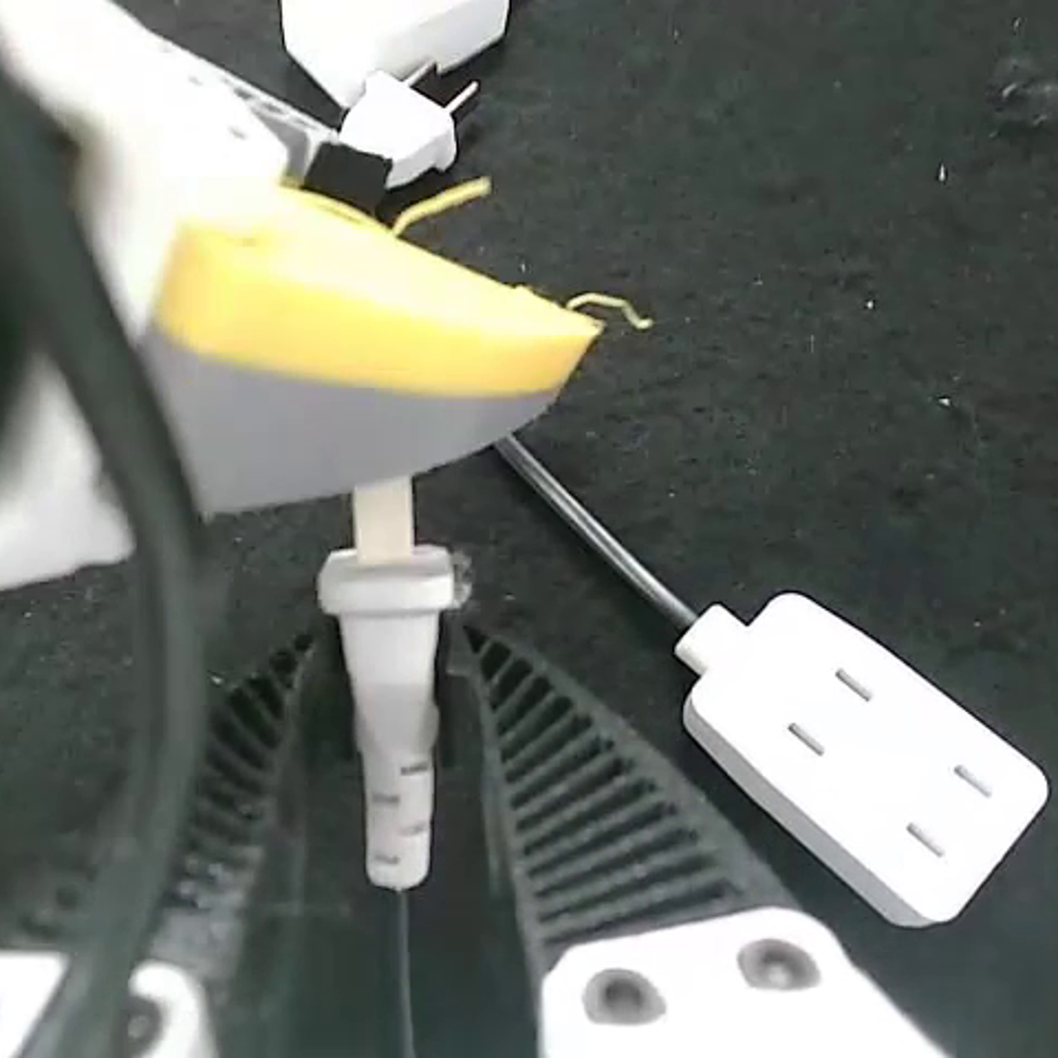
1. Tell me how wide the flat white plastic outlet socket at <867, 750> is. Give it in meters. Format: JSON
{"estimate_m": 0.03}
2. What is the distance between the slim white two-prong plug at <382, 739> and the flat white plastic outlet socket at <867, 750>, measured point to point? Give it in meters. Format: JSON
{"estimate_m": 0.08}
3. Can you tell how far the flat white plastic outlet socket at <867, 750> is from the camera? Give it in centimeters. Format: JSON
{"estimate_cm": 15}
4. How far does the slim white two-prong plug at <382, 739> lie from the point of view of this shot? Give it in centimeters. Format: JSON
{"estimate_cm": 12}
